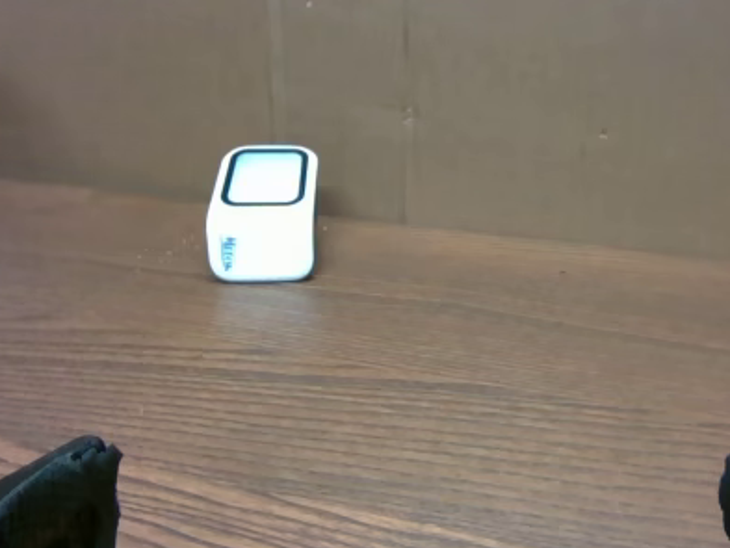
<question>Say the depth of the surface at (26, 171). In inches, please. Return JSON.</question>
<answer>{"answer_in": 31.6}</answer>
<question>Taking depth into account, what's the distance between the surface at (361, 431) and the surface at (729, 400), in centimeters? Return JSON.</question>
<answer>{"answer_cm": 24.5}</answer>
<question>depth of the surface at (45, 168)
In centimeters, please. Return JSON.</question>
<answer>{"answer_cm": 79.1}</answer>
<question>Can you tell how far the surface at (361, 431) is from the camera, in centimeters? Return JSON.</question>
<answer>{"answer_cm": 37.0}</answer>
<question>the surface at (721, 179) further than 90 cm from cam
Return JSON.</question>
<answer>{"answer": false}</answer>
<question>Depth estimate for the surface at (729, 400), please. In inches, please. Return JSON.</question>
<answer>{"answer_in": 14.9}</answer>
